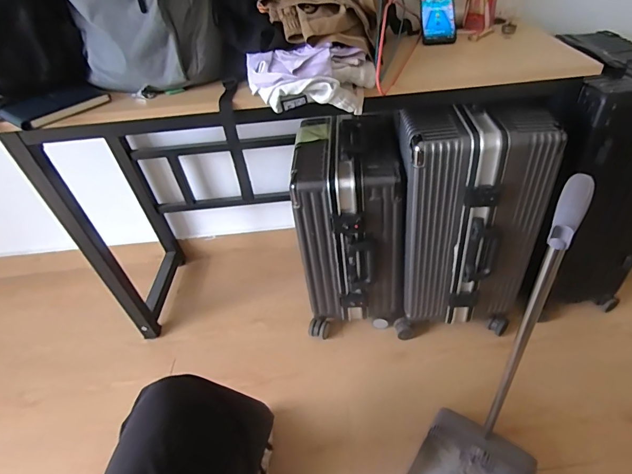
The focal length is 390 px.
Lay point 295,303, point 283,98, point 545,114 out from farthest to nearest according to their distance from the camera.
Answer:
point 295,303, point 545,114, point 283,98

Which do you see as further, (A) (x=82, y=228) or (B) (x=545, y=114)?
(A) (x=82, y=228)

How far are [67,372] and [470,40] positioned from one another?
139.5cm

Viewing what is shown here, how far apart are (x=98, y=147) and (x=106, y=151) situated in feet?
0.08

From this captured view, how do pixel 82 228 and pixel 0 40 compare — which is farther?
pixel 82 228

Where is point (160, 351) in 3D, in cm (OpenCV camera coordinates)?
(-45.2, 33.8, 120.7)

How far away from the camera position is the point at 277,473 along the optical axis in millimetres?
917

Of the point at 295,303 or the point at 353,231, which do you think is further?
the point at 295,303

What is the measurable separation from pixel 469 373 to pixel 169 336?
2.873 ft

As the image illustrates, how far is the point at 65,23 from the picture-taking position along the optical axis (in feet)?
2.44

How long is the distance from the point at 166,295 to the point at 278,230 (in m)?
0.44

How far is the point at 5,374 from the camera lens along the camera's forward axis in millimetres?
1213

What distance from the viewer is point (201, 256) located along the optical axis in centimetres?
144.9

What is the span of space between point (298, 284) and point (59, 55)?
85.5cm

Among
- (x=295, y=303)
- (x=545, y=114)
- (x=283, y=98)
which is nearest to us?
(x=283, y=98)

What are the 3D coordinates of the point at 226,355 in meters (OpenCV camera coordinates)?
(-0.251, 0.340, 1.153)

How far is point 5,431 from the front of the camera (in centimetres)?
110.1

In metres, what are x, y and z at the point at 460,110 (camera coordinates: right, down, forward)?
(0.300, -0.262, 0.775)

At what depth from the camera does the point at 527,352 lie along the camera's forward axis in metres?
1.02

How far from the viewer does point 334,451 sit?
3.060 ft

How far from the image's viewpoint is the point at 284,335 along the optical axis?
1190 millimetres

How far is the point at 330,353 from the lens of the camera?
1.13m

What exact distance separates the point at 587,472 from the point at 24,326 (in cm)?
159.5
